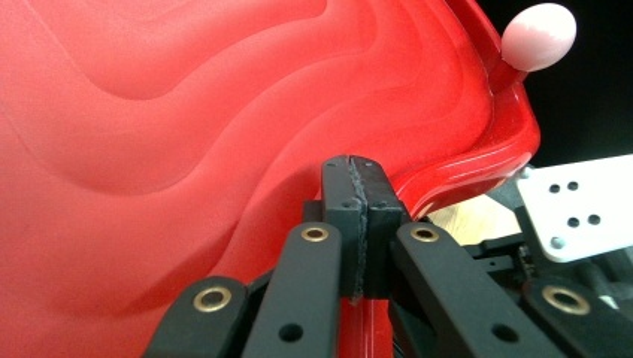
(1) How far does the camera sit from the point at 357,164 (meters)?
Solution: 0.102m
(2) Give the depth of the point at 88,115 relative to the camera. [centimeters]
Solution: 8.8cm
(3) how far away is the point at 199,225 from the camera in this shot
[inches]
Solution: 3.7in
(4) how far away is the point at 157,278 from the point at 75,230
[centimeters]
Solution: 2.4cm
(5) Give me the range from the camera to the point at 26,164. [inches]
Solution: 3.1in
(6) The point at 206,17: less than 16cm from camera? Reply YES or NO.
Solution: YES
